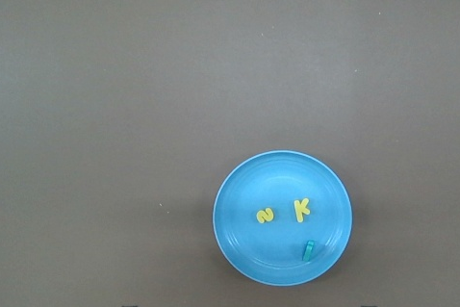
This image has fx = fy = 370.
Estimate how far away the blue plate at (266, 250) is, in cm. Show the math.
True size ≈ 19.7 cm
Opposite edges: (214, 218), (351, 218)
Size in the image = 351 - 214 = 137 px
Depth = focal length · true size / size in the image = 370 · 19.7 / 137 = 53.2 cm
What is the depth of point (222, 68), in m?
0.536
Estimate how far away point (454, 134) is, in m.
0.537
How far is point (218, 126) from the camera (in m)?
0.545
